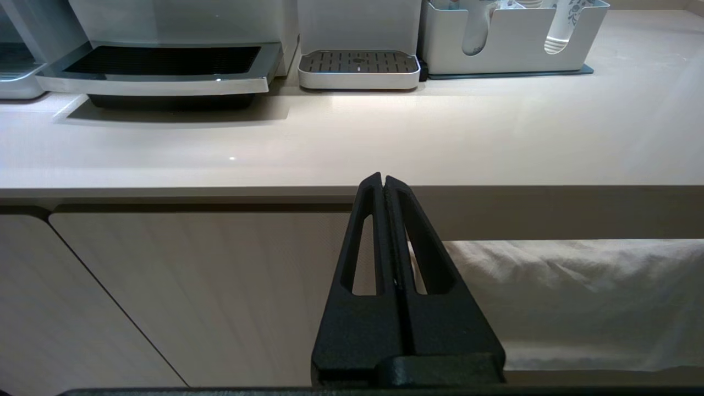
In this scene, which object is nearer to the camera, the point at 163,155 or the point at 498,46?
the point at 163,155

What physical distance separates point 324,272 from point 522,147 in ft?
0.986

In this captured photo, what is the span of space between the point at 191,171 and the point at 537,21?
544mm

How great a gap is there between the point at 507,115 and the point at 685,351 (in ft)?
2.253

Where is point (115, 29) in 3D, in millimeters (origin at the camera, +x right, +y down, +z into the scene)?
(-348, -252, 520)

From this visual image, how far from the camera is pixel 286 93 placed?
21.59 inches

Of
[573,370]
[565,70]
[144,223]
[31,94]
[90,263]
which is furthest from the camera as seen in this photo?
[573,370]

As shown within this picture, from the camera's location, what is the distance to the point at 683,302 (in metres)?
0.715

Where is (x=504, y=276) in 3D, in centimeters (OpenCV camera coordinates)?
(30.6, 15.1, 72.2)

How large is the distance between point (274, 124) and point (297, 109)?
0.156 feet

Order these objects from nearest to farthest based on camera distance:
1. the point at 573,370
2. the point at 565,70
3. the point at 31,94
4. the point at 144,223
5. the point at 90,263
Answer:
the point at 144,223 → the point at 90,263 → the point at 31,94 → the point at 565,70 → the point at 573,370

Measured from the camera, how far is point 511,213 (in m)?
0.419

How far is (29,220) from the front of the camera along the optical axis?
1.368ft

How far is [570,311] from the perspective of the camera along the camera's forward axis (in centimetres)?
73.9

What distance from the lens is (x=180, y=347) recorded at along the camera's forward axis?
25.56 inches

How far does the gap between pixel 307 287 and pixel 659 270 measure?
2.293 ft

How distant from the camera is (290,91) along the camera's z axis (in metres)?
0.552

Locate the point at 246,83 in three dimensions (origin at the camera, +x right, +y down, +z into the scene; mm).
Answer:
(-135, -149, 452)

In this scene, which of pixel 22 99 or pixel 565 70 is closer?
pixel 22 99

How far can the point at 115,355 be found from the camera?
2.224ft

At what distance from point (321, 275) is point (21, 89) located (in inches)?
19.89

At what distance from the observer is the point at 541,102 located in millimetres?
532

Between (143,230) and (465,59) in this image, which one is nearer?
(143,230)
